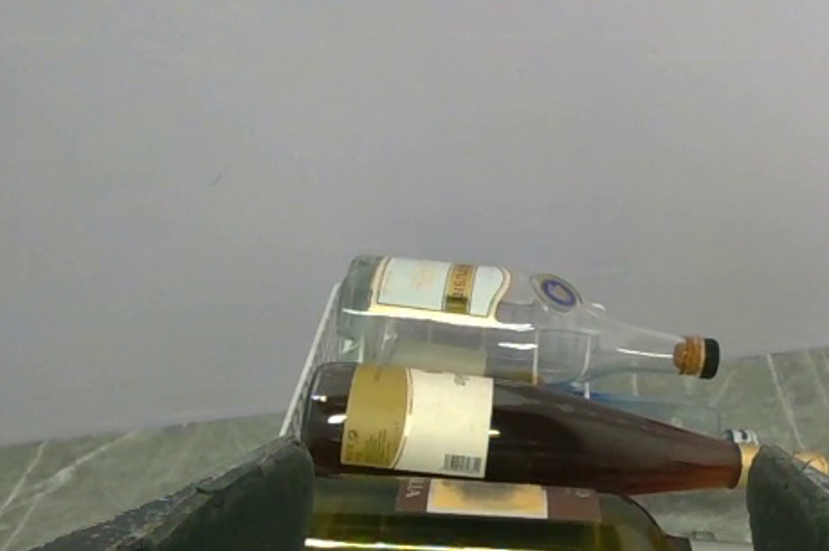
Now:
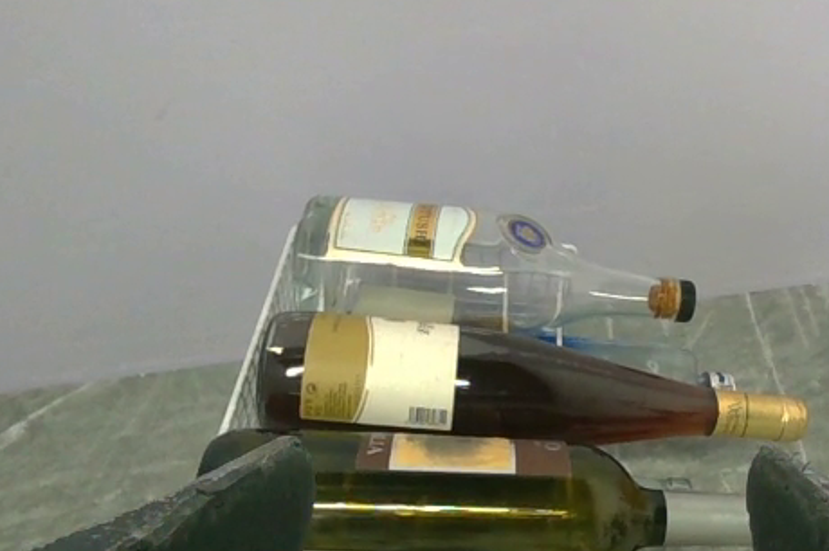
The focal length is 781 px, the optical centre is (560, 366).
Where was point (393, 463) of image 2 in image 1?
[430, 506]
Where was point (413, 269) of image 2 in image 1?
[449, 324]
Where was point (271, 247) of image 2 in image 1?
[314, 304]
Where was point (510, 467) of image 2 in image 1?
[542, 512]
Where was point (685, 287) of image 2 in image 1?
[709, 345]
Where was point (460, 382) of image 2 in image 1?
[493, 432]
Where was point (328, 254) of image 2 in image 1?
[370, 309]
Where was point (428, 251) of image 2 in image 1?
[464, 307]
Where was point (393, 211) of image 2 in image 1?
[433, 269]
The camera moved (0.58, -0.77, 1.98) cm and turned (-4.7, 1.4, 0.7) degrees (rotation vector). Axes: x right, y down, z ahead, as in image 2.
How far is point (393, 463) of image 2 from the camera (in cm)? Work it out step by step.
Same point in image 1: (430, 506)
Lens distortion: small
Corrected for the turn = (430, 506) rotated by (4.7, -1.4, -0.7) degrees = (413, 443)
Parallax in x = 413 - 393 = 20 px
Pixels from centre = 413 - 560 = -147 px
Depth = (focal length * move right - pixels from centre * move ahead) / parallax = (781 * 0.58 - (-147) * 1.98) / 20 = (452.98 - (-291.06)) / 20 = 744.04 / 20 = 37.2 cm
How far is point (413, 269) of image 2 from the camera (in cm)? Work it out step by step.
Same point in image 1: (449, 324)
Lens distortion: small
Corrected for the turn = (449, 324) rotated by (4.7, -1.4, -0.7) degrees = (428, 261)
Parallax in x = 428 - 413 = 15 px
Pixels from centre = 428 - 560 = -132 px
Depth = (focal length * move right - pixels from centre * move ahead) / parallax = (781 * 0.58 - (-132) * 1.98) / 15 = (452.98 - (-261.36)) / 15 = 714.34 / 15 = 47.6 cm
